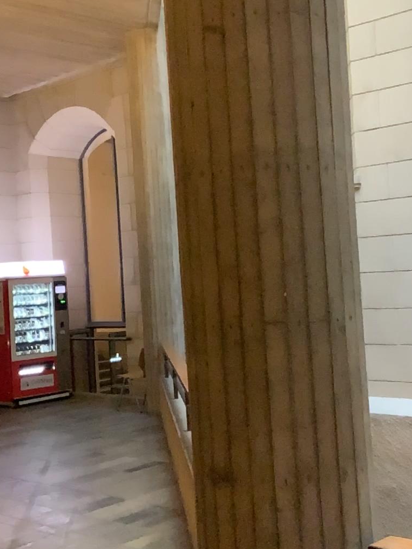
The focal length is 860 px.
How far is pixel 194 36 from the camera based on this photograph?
7.95ft

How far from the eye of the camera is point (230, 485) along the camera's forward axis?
2421 mm

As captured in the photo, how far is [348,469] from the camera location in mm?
2423

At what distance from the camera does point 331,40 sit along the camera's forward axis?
2.43 metres

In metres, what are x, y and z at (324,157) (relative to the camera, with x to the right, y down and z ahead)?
(0.33, -0.33, 2.39)

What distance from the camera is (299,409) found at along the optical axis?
92.9 inches

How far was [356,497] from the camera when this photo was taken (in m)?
2.48

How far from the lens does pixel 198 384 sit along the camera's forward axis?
2.51 meters

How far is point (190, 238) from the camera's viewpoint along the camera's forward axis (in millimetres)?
2448

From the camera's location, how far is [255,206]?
2.36m

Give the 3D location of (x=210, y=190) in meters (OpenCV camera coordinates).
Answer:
(0.01, -0.24, 2.42)
